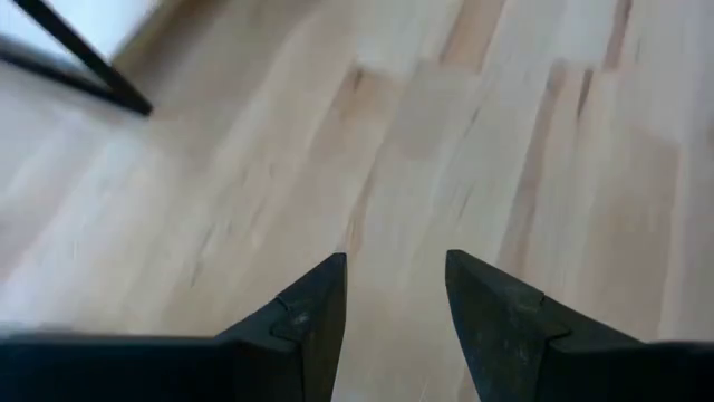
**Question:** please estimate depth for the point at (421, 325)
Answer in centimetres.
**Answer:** 19.7

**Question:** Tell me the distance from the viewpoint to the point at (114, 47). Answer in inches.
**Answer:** 8.4

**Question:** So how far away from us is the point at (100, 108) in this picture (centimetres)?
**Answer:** 25.5

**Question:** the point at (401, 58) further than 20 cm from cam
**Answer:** yes

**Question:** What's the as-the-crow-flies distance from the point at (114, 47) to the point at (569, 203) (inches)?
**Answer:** 11.4

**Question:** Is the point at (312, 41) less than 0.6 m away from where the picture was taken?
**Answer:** yes

